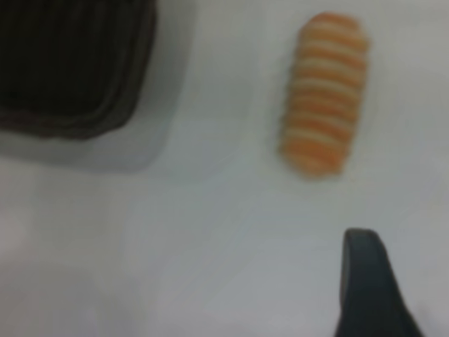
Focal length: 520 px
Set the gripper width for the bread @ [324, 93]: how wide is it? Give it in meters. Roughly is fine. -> approximately 0.06 m
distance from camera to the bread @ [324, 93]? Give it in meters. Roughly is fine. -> approximately 0.41 m
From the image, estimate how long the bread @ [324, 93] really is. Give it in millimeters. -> approximately 144 mm
